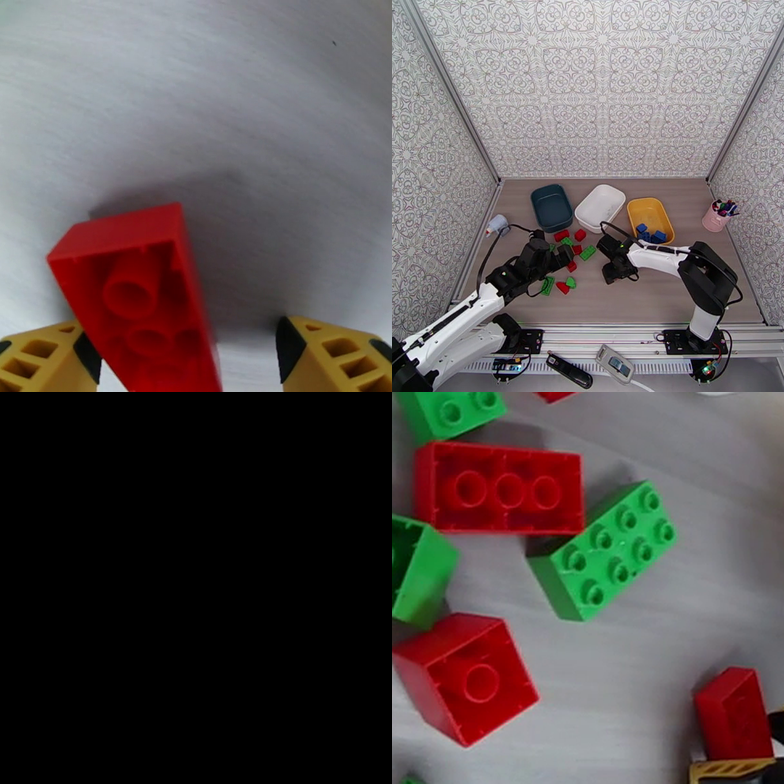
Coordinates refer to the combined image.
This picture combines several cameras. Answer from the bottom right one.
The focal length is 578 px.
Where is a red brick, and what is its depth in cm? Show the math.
Location: (501, 487)
Edges: (414, 486), (583, 491)
Size in the image = √((583 - 414)² + (491 - 486)²) = 169 px
True size ≈ 6.7 cm
Distance = focal length × true size / size in the image = 578 × 6.7 / 169 = 22.9 cm
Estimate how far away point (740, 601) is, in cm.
31.0
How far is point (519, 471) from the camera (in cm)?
22.3
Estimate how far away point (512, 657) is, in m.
0.186
